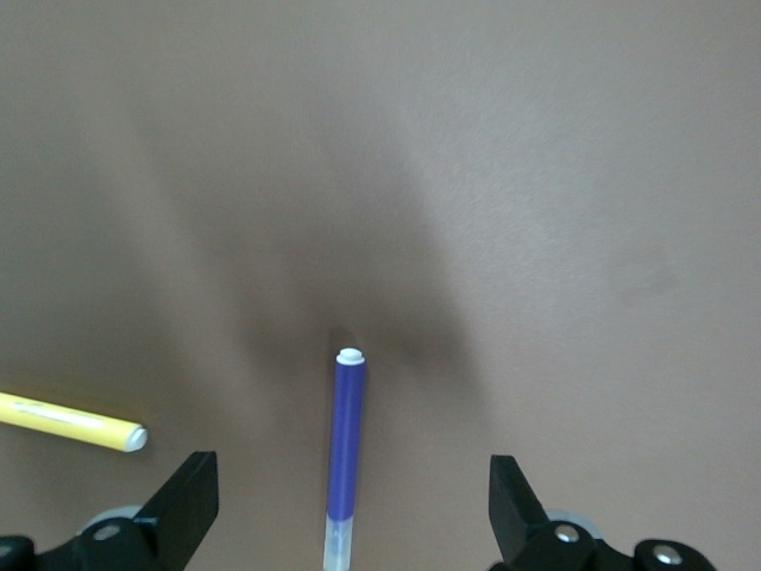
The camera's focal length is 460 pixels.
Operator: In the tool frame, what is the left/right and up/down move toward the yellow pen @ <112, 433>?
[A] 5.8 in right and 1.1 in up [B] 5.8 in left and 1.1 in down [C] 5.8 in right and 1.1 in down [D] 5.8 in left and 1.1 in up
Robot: [B]
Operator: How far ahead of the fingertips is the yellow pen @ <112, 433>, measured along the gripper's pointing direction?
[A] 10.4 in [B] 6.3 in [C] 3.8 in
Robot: [C]
